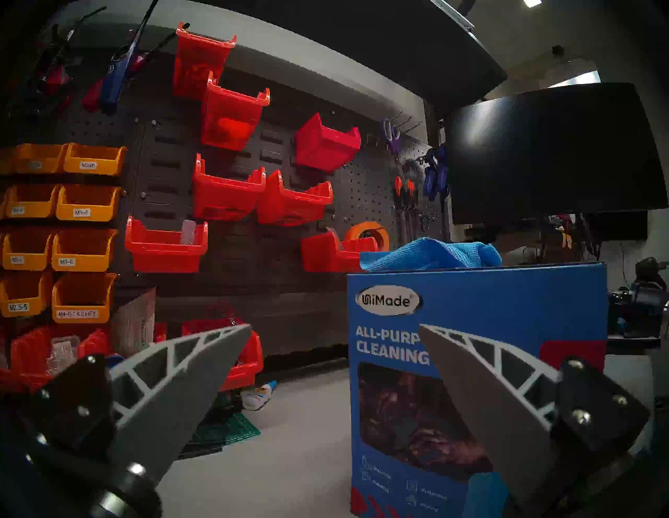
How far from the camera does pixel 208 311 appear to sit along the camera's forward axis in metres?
0.472

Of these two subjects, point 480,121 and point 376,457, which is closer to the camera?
point 376,457

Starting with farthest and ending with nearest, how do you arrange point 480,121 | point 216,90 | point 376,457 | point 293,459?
point 480,121 → point 216,90 → point 293,459 → point 376,457

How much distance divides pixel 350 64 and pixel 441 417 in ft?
3.643

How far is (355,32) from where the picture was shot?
60.8 cm

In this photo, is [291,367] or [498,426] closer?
[498,426]

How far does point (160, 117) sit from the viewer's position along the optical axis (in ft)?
1.451

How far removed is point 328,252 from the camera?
49.0cm

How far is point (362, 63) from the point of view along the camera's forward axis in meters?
0.728

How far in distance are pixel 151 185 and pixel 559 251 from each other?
1.678 m

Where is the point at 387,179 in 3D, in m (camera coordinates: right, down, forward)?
(0.167, -0.250, 0.774)

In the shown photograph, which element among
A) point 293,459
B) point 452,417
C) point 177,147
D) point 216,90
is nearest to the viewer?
point 452,417

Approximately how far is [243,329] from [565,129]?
85.7 cm

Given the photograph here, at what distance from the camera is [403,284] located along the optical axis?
0.188m

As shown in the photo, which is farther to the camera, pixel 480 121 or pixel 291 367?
pixel 480 121

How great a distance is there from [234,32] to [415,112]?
790 millimetres

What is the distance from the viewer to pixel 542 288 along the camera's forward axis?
0.422 feet

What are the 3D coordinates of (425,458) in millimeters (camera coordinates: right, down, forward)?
(66, 144, 164)

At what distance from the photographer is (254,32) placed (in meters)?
0.671

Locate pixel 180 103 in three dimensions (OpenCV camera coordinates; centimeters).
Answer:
(-31.7, -32.3, 46.3)

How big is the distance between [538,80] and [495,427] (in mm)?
1458

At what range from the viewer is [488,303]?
14.8 cm

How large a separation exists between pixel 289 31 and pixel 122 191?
0.765 metres
